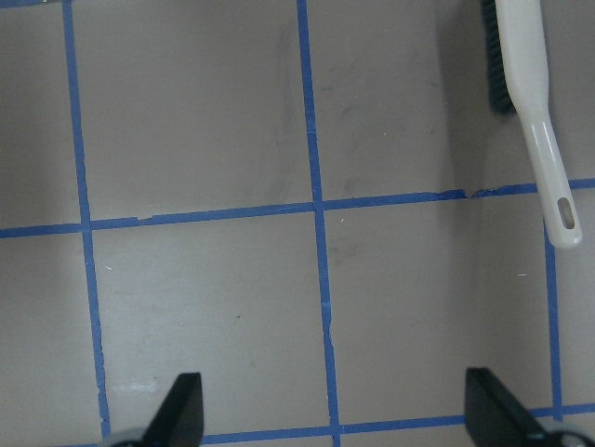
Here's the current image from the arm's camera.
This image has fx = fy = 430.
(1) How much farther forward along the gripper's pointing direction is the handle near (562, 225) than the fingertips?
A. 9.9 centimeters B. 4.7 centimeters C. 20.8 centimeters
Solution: C
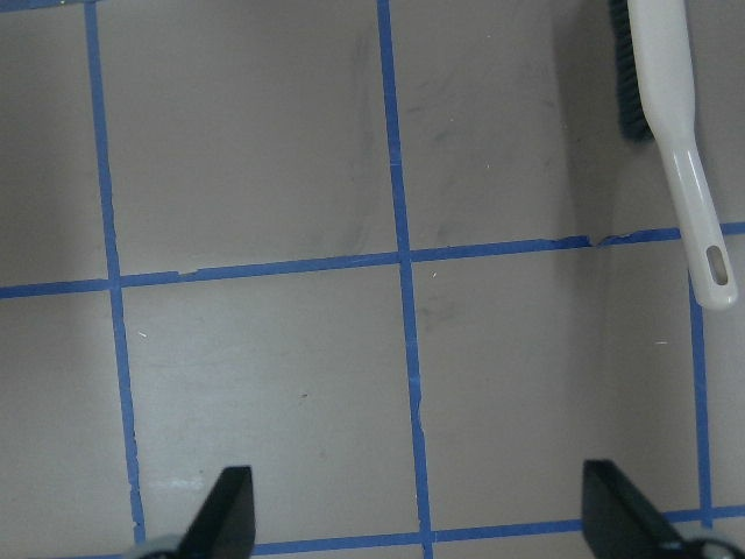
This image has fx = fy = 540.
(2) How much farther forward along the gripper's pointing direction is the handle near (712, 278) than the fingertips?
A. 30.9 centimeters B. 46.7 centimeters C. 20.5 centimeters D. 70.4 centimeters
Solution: C
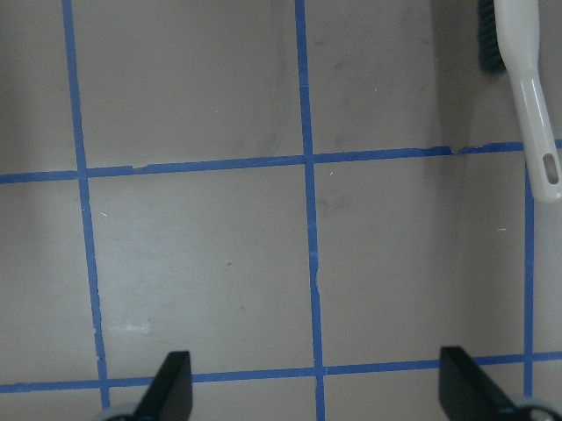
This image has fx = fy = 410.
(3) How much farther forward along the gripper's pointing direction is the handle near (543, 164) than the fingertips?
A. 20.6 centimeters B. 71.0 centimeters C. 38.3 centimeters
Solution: A
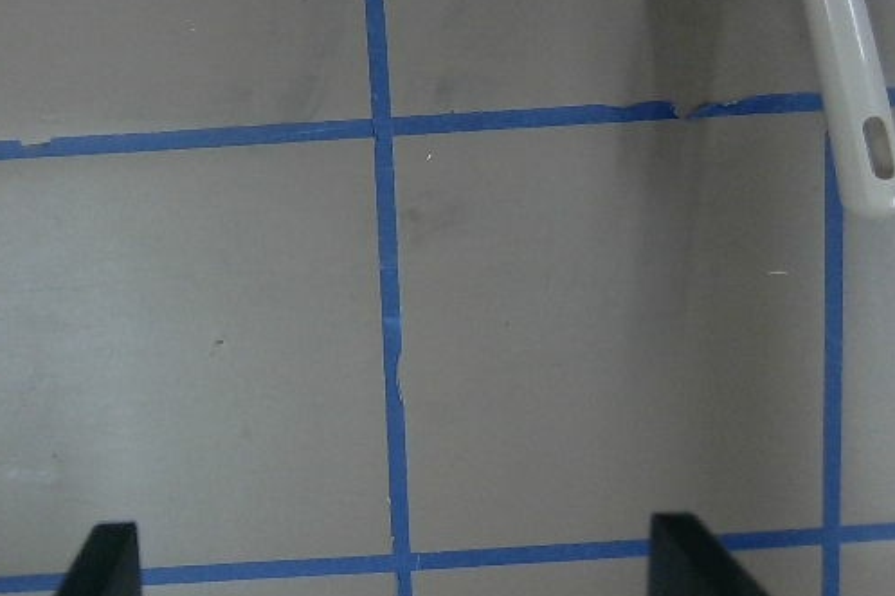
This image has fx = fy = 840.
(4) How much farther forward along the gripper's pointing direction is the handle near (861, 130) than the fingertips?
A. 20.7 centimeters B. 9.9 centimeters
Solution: A
